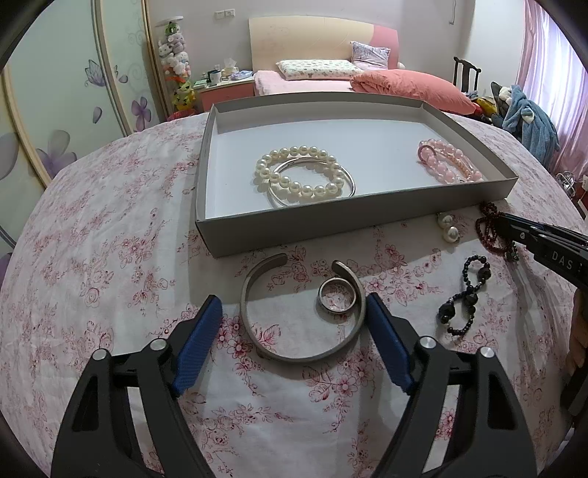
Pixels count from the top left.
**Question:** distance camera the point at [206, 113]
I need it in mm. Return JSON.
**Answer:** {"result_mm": 303}

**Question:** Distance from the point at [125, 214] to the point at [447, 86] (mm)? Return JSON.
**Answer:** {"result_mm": 1608}

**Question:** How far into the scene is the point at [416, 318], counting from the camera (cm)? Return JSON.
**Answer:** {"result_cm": 11.2}

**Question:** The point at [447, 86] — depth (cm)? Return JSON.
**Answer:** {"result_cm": 90.5}

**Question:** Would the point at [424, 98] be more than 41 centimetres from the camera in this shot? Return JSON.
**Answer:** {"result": true}

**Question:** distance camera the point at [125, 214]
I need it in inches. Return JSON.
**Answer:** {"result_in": 6.6}

